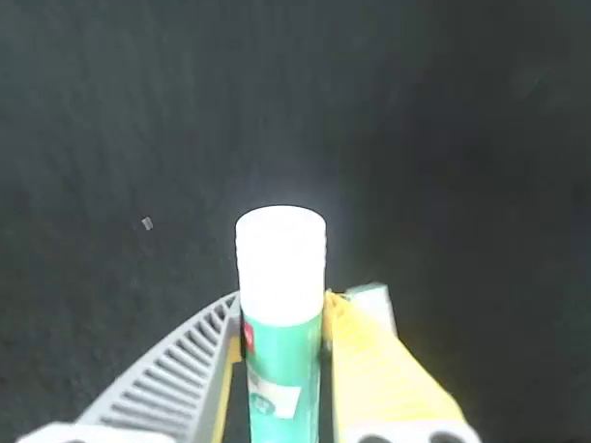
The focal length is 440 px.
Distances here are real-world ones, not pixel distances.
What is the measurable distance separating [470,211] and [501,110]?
0.06 meters

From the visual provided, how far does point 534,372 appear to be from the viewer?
24.2 cm

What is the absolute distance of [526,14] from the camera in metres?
0.23

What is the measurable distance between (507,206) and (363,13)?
0.12m

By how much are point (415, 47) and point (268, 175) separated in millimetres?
100

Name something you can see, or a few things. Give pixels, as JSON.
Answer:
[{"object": "green glue stick", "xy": [280, 262]}]

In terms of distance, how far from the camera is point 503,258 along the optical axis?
238mm

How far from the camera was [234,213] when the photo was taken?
0.741ft

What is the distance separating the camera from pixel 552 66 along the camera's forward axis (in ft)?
0.77

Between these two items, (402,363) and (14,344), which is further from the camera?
(14,344)

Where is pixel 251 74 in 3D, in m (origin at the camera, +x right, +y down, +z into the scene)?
(-0.023, -0.075, 0.223)

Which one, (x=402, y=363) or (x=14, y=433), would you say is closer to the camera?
(x=402, y=363)

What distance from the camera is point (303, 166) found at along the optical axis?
0.747 feet

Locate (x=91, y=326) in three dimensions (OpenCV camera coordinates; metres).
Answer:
(-0.104, 0.053, 0.222)

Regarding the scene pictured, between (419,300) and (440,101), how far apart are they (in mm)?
105

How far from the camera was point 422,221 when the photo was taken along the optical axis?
23.3cm

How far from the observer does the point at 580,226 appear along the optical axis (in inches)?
9.51
